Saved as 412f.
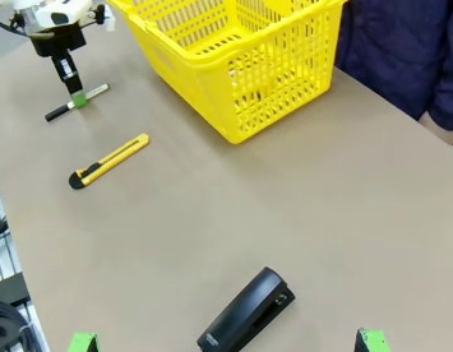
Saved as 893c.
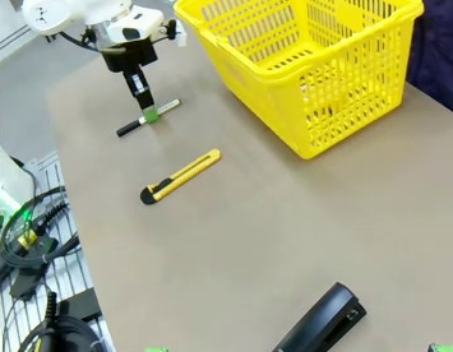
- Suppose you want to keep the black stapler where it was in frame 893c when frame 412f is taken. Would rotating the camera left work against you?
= no
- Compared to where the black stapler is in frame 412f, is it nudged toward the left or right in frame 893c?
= right
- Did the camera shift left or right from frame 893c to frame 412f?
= right
